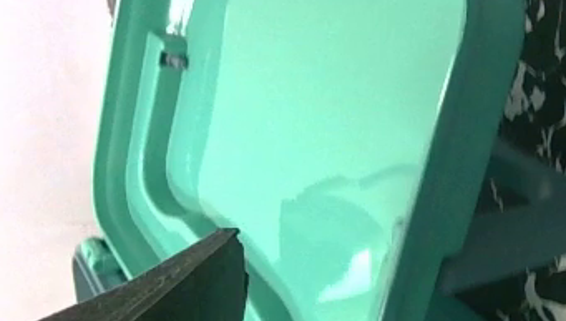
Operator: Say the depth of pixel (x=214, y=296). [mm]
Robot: Looks like 131 millimetres.
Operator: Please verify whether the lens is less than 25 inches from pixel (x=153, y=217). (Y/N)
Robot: Y
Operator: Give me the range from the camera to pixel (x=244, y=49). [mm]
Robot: 271 millimetres or so.
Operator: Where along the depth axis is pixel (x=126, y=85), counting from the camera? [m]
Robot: It's 0.327 metres away.
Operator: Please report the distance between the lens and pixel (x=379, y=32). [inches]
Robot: It's about 7.7 inches away.
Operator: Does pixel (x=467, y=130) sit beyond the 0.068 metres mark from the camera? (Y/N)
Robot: Y
